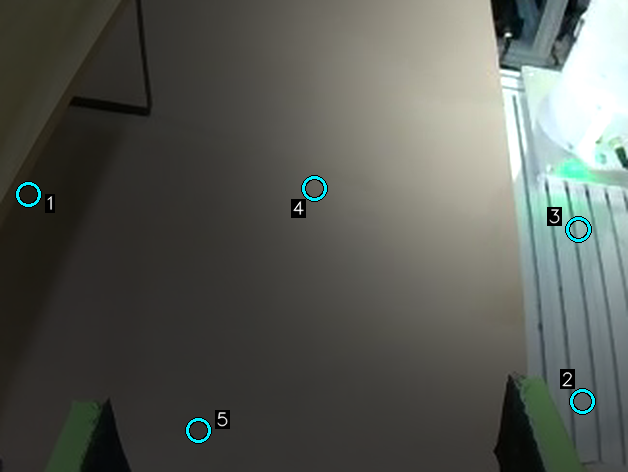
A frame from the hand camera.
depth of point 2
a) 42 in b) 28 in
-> b) 28 in
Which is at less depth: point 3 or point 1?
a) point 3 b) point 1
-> b) point 1
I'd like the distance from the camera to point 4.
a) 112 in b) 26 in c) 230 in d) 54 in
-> b) 26 in
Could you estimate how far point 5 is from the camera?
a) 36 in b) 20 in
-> b) 20 in
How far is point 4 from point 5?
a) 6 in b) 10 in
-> b) 10 in
